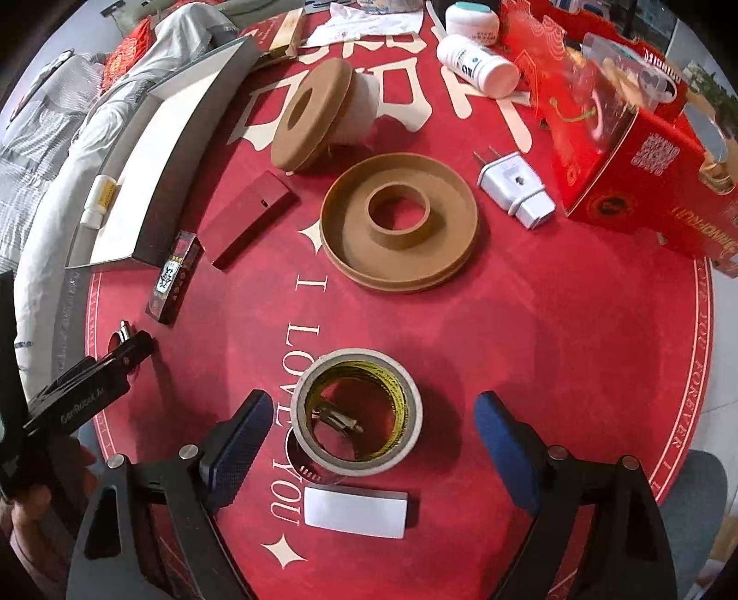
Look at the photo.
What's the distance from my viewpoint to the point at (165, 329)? 165mm
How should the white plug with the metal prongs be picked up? By its body, avoiding the prongs
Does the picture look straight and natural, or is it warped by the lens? It looks warped by a wide-angle lens, with the table edges curving around the view.
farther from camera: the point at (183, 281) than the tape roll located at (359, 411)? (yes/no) yes
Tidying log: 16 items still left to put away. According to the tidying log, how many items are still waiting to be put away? There are 16 items still left to put away.
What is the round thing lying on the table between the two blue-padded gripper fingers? It is a roll of tape with a yellowish inner ring.
